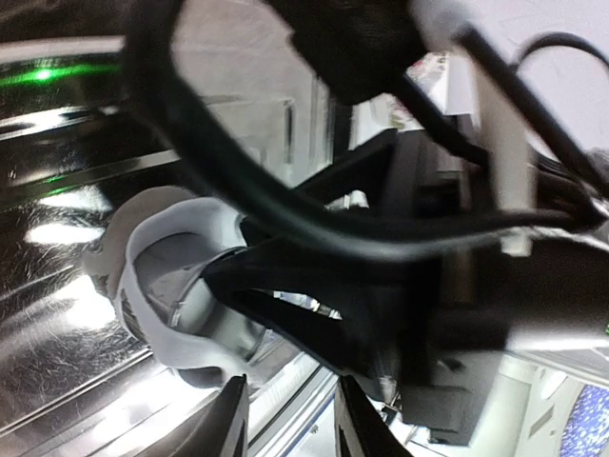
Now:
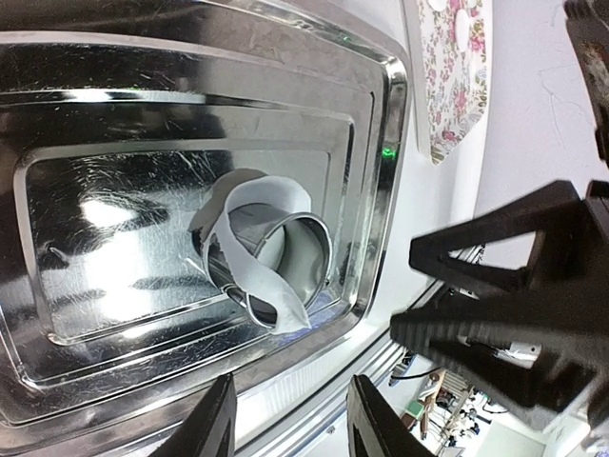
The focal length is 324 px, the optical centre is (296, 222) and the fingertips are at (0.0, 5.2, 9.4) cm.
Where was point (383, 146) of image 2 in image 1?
[333, 122]
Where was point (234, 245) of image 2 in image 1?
[145, 309]
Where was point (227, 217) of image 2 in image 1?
[133, 270]
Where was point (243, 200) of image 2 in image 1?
[149, 239]
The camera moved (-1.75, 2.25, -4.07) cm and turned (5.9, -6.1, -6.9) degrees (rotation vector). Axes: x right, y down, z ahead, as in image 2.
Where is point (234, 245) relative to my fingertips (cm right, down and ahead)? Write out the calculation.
In image 1: (145, 309)
Lens distortion: large, but it mostly cancels out here
With the camera's turn undone = (145, 309) rotated by (-5.9, 6.1, 6.9) degrees = (170, 324)
Disparity in y = 324 − 245 = 79 px
Pixels from centre = 324 − 222 = 102 px
Depth = (focal length × move down − pixels from centre × move ahead) ÷ disparity = (324 × 2.25 − 102 × (-4.07)) ÷ 79 = (729 − (-415.14)) ÷ 79 = 1144.14 ÷ 79 = 14.5 cm
Right of the camera = (x − centre x) × depth ÷ focal length = (234 − 296) × 14.5 ÷ 324 = -2.8 cm
Down from the camera = (y − centre y) × depth ÷ focal length = (245 − 222) × 14.5 ÷ 324 = 1.0 cm
Offset = (right, down, depth) − fingertips = (-2.8, 1.0, 14.5) − (0.0, 5.2, 9.4) = (-2.8, -4.2, 5.1) cm
Between the fingers? no
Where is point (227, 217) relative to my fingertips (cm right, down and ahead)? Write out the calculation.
In image 1: (133, 270)
Lens distortion: too large to triangulate
Depth by eye ≈ 15.5 cm
Right of the camera = (x − centre x) × depth ÷ focal length = (227 − 296) × 15.5 ÷ 324 = -3.3 cm
Down from the camera = (y − centre y) × depth ÷ focal length = (217 − 222) × 15.5 ÷ 324 = -0.2 cm
Offset = (right, down, depth) − fingertips = (-3.3, -0.2, 15.5) − (0.0, 5.2, 9.4) = (-3.3, -5.4, 6.1) cm
Between the fingers? no
